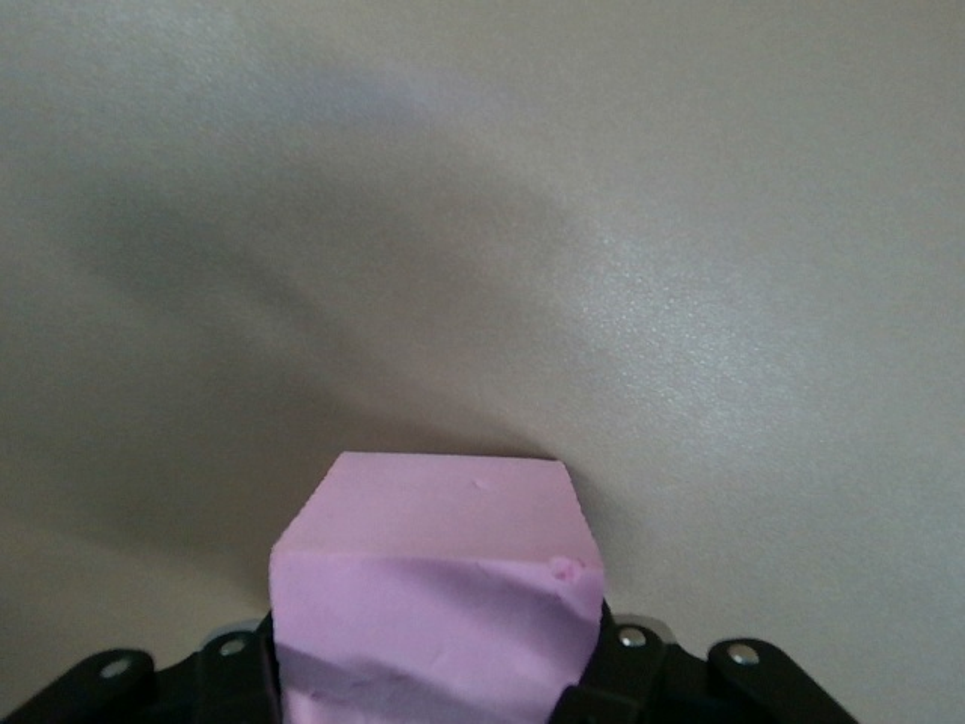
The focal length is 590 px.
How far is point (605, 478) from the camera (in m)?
0.165
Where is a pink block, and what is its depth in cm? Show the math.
Pixel: (438, 579)
Edges: (272, 588), (602, 588)
Size in the image = 602 - 272 = 330 px
True size: about 6.1 cm
Depth = focal length * true size / size in the image = 590 * 6.1 / 330 = 10.9 cm
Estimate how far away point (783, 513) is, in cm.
16.8
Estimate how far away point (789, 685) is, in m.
0.096
